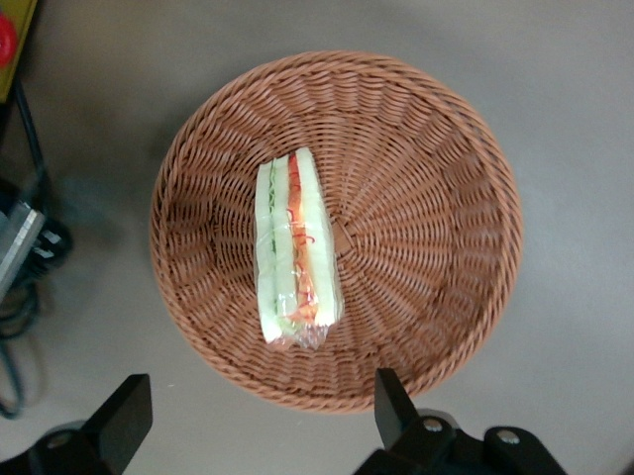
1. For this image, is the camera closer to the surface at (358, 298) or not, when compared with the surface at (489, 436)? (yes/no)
no
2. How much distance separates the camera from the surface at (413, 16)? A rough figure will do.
31 cm
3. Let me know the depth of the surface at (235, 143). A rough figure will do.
32 cm
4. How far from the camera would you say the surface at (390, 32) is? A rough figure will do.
32 cm
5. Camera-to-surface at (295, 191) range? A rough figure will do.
29 cm
